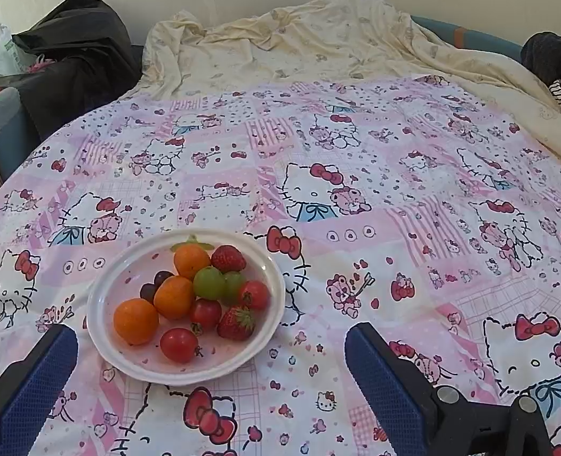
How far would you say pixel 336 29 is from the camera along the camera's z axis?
4.128ft

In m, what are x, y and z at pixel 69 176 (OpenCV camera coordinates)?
(-0.357, -0.092, 0.474)

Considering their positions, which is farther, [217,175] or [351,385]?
[217,175]

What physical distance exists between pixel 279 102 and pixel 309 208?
1.379 feet

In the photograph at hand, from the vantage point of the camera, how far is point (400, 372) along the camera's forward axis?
7.7 centimetres

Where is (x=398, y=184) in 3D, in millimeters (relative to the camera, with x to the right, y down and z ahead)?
(172, -62, 450)

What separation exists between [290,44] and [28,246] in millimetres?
1253

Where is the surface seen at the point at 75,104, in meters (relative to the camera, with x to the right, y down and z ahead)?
(-0.620, -0.398, 0.832)

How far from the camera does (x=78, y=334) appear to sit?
0.882 feet

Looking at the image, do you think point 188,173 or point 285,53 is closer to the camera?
point 188,173

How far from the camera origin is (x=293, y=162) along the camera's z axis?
0.509 metres

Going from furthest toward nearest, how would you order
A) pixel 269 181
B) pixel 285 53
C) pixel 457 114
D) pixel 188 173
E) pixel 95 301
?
pixel 285 53, pixel 457 114, pixel 188 173, pixel 269 181, pixel 95 301

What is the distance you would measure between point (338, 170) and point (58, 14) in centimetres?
137.3

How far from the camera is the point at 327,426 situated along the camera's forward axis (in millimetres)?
219

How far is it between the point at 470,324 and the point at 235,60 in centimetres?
119.6

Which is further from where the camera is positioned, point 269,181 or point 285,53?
point 285,53

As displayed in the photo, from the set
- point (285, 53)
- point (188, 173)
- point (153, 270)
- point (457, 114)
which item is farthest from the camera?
point (285, 53)

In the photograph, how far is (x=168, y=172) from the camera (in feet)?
1.683

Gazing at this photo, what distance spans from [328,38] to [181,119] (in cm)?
88.9

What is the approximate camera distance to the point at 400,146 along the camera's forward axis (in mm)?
541

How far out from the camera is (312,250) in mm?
357

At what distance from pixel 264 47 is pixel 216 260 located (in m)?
1.220

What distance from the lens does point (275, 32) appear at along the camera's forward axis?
1.270 m
